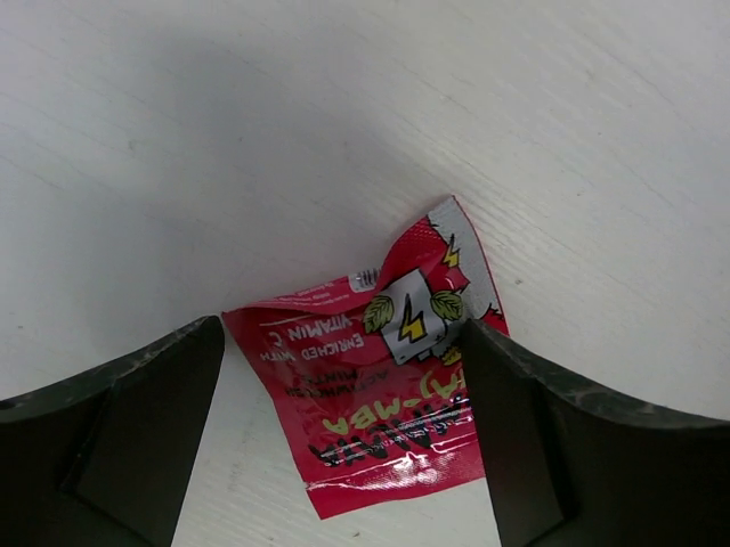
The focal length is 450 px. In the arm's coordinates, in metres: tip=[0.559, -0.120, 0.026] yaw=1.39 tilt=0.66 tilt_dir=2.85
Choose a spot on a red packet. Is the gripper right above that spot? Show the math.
Red packet: at (356, 356)
Going straight down, the gripper lands at: (340, 328)
Offset right in the picture ~ 0.004 m
Offset up in the picture ~ -0.006 m
Picture right, in the arm's axes = (cos(yaw), sin(yaw)) = (cos(1.39), sin(1.39)) = (0.180, 0.984)
Picture up, in the arm's axes = (-sin(yaw), cos(yaw)) = (-0.984, 0.180)
Move = offset right * picture right + offset up * picture up = 0.004 * (0.180, 0.984) + (-0.006) * (-0.984, 0.180) = (0.007, 0.003) m
Target = tip + move = (0.559, -0.120) + (0.007, 0.003) = (0.566, -0.117) m
Distance to move = sqrt(0.007**2 + 0.003**2) = 0.008 m
Lined up (within 0.02 m)? 0.008 < 0.02, so yes
